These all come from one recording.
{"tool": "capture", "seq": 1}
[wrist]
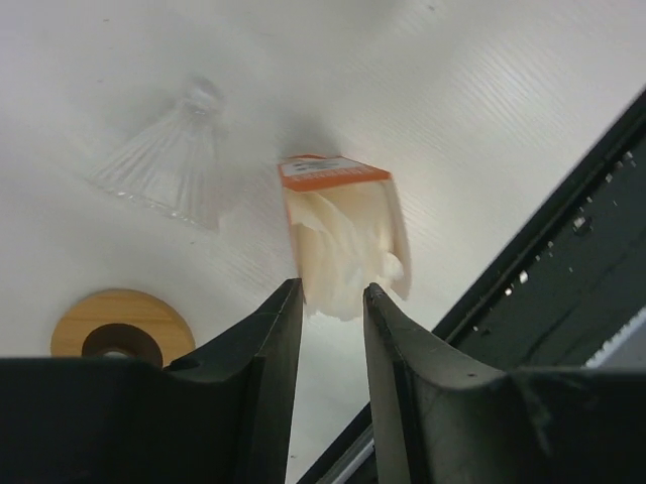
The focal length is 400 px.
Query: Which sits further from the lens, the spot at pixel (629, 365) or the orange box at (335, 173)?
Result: The spot at pixel (629, 365)
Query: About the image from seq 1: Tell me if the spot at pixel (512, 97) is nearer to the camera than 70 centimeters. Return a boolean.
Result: True
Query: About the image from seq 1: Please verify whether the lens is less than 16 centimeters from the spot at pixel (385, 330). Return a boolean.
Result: True
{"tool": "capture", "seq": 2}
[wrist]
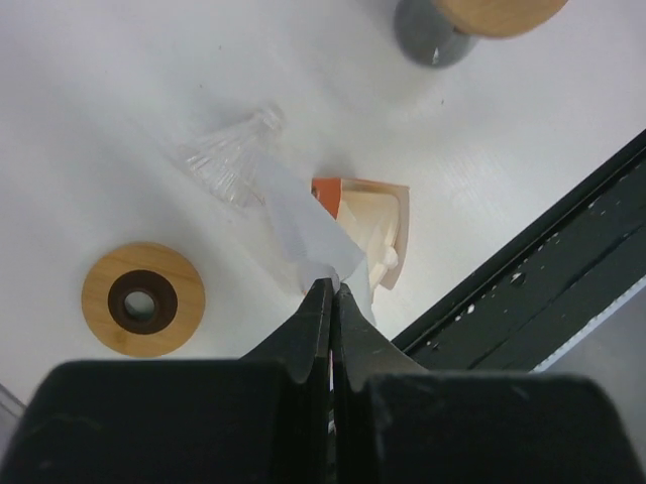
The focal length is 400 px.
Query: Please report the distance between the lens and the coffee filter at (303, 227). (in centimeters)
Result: 15.5 centimeters
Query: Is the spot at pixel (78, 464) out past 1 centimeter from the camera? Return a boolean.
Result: True
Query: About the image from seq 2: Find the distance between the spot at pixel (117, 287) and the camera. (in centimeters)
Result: 39.4 centimeters
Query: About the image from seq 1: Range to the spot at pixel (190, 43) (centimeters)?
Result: 28.4 centimeters
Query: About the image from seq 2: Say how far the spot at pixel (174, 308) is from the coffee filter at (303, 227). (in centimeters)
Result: 29.8 centimeters
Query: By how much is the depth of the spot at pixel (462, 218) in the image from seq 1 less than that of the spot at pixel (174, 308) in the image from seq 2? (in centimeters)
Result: 7.1 centimeters
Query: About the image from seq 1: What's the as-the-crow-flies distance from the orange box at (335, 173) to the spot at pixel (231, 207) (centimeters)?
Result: 14.2 centimeters
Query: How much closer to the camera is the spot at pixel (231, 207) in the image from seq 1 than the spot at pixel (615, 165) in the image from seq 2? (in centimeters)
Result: 13.2 centimeters
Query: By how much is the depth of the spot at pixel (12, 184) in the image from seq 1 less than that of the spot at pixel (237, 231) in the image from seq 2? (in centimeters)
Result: 10.9 centimeters
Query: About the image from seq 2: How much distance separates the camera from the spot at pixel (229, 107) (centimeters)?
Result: 39.4 centimeters
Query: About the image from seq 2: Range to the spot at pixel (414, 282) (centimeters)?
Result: 44.4 centimeters
